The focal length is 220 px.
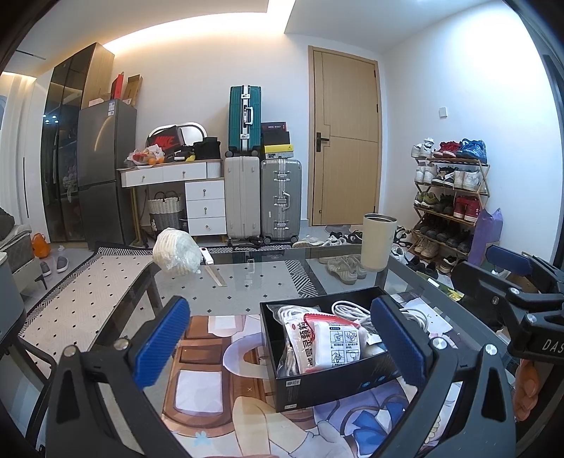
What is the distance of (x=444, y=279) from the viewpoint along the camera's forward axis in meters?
1.181

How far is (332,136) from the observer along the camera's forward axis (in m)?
2.152

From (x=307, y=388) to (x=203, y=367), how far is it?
0.142 meters

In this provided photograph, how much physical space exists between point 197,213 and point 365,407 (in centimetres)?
180.4

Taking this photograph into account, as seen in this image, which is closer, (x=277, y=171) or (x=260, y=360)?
(x=260, y=360)

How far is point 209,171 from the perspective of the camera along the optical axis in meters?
1.668

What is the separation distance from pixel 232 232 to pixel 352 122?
1.785 m

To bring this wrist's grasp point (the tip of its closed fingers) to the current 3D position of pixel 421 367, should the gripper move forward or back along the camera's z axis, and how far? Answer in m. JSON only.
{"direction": "back", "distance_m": 0.077}

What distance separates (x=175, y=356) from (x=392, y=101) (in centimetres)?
286.5

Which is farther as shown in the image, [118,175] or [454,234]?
[118,175]

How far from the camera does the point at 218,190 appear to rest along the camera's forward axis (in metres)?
1.713

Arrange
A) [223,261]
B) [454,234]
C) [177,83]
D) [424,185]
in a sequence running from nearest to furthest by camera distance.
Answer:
[223,261] < [454,234] < [424,185] < [177,83]

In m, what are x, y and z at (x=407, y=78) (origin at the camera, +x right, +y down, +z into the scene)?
(1.383, -1.703, 1.596)

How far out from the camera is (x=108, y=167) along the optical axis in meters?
1.396

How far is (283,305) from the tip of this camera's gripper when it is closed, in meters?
0.135

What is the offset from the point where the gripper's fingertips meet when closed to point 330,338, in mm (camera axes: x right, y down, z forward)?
(47, 63, 53)

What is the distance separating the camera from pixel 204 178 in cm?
166.3

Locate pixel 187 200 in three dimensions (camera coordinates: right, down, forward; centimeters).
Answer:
(-78.9, -28.0, 169.3)

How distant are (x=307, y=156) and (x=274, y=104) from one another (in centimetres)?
67.2

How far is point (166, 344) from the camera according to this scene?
7.6 centimetres

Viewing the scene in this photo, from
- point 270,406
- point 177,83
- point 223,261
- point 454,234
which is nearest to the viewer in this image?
point 270,406

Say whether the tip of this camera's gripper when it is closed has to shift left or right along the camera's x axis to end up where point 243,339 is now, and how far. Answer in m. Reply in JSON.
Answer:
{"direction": "left", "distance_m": 0.053}

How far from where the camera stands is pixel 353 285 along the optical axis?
18.01 inches

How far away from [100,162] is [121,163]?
0.221m

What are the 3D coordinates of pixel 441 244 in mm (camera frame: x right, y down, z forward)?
(1217, 76, 1305)

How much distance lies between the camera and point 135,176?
152.0 cm

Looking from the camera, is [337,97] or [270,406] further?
[337,97]
